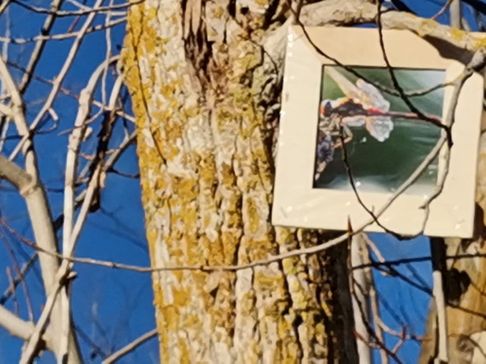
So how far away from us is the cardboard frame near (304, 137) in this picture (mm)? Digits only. 1533
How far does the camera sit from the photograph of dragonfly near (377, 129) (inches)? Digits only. 60.1
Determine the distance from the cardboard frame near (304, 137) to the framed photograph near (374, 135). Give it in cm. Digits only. 8.8
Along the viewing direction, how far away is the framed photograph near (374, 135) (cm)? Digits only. 152.7
